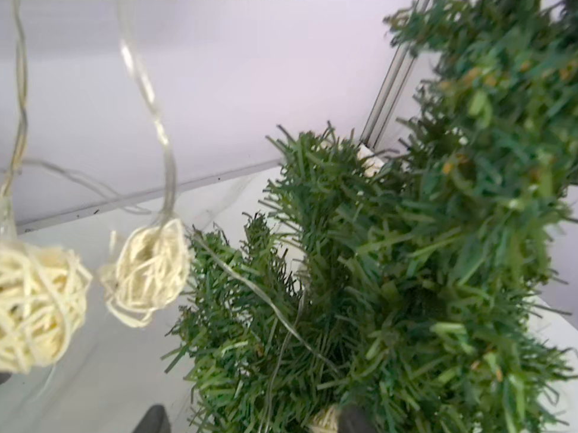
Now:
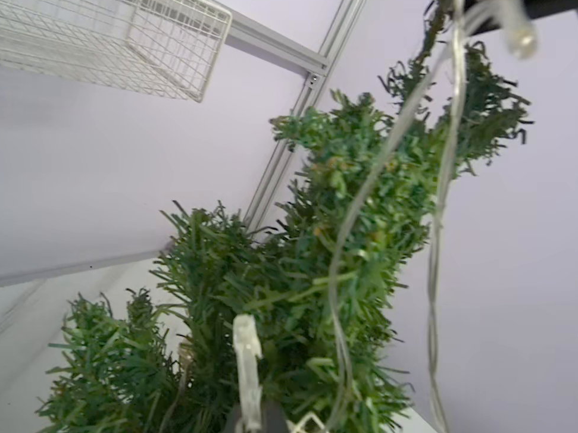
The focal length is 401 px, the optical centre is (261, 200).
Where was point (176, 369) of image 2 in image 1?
[297, 287]
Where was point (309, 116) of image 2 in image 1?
[440, 6]
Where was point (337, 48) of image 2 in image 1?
out of view
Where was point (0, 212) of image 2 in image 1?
[133, 135]
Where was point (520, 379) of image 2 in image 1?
out of view
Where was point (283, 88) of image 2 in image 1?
out of view
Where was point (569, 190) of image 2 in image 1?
out of view
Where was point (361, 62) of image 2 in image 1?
out of view
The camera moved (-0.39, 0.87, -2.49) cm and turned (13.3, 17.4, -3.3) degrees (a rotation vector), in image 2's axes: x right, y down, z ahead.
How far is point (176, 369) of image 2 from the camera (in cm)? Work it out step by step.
Match in image 1: (297, 287)
Lens distortion: small, but non-square pixels can throw off triangulation
Estimated depth ≈ 24.5 cm
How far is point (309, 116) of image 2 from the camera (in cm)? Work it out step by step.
Match in image 1: (440, 6)
Lens distortion: small, but non-square pixels can throw off triangulation
Estimated depth ≈ 16.4 cm
